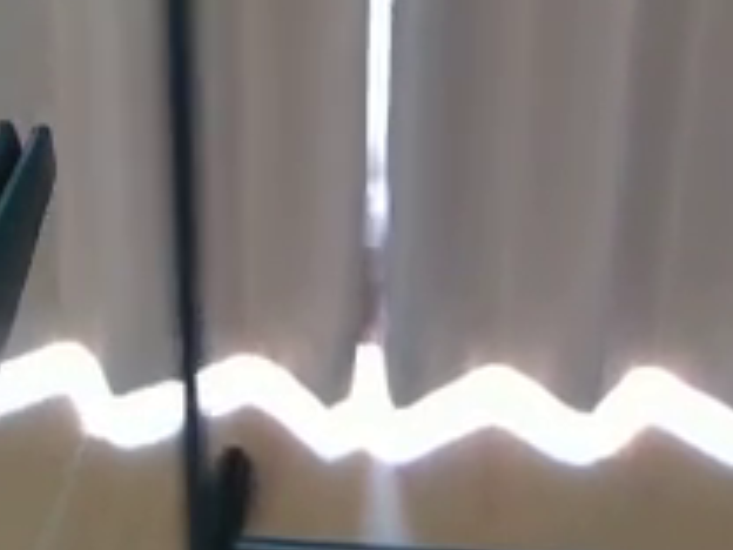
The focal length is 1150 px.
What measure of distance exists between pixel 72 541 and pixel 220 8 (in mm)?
527

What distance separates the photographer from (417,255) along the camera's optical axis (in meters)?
1.11

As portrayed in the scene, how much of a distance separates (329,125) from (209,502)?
0.35m

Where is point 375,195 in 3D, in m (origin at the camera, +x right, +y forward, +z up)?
(0.009, 1.086, 0.077)

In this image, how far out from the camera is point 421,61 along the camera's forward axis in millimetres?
1002

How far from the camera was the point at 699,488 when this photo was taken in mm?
1169

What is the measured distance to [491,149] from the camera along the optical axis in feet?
3.44

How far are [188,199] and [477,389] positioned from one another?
52.7cm

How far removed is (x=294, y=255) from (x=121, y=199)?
0.18 meters

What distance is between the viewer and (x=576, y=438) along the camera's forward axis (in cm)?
119.7

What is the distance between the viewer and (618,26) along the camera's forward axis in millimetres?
971

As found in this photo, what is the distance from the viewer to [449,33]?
0.99 meters

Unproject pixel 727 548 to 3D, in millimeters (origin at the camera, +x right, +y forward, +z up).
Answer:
(349, 1115, -262)

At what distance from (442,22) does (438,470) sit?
0.46 meters

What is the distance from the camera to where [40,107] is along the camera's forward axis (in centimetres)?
107.0

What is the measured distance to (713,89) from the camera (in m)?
1.00

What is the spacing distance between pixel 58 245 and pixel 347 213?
30.4 centimetres

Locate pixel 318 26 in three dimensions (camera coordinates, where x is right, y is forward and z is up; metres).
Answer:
(-0.041, 0.994, 0.219)
